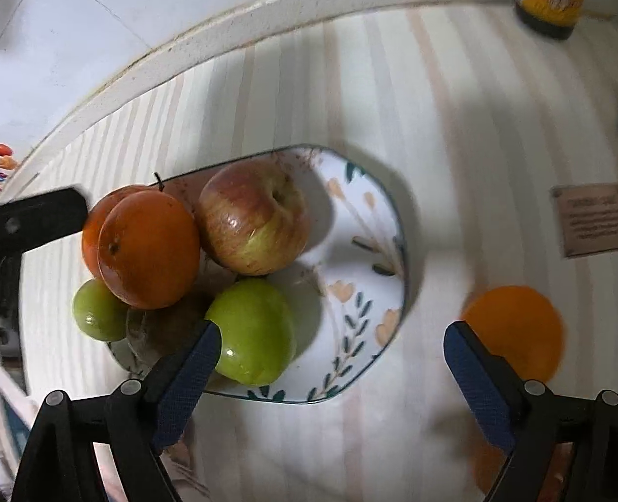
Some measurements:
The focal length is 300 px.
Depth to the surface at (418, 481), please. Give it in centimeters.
15.0 centimeters
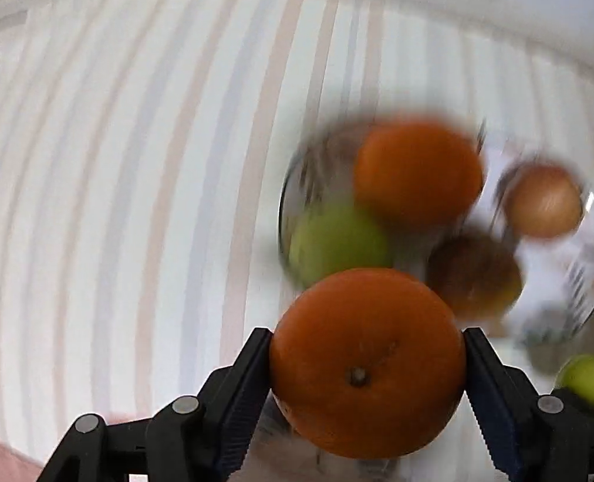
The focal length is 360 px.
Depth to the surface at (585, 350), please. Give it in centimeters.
23.7 centimeters
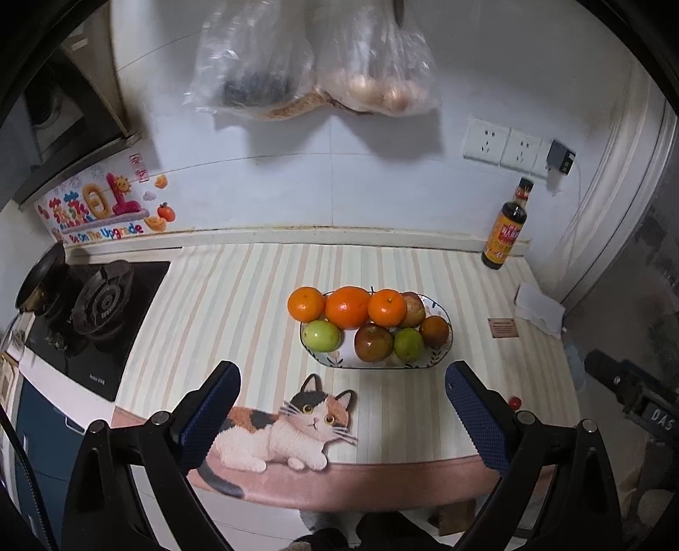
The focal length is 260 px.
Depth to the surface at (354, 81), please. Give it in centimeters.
26.5 centimeters
